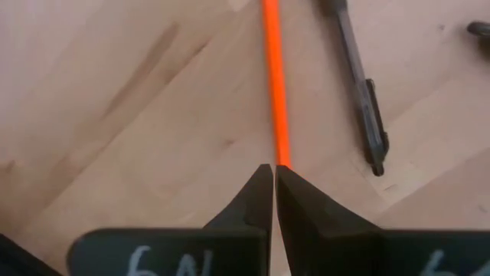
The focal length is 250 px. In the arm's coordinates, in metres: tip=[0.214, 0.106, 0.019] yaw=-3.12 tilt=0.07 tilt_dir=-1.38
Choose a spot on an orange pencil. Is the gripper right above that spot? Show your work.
Orange pencil: pixel (273, 84)
Where the gripper would land: (261, 145)
Gap right in the picture ≈ 0.005 m
Gap up in the picture ≈ 0.038 m
Picture right, in the arm's axes = (cos(yaw), sin(yaw)) = (cos(-3.12), sin(-3.12)) = (-1.000, -0.022)
Picture up, in the arm's axes = (-sin(yaw), cos(yaw)) = (0.022, -1.000)
Move = gap right × picture right + gap up × picture up = 0.005 × (-1.000, -0.022) + 0.038 × (0.022, -1.000) = (-0.004, -0.038) m
New position = tip + move = (0.214, 0.106) + (-0.004, -0.038) = (0.210, 0.068) m
Distance to move = √((-0.004)² + (-0.038)²) = 0.038 m
Lined up (within 0.02 m)? 0.038 ≥ 0.02, so no
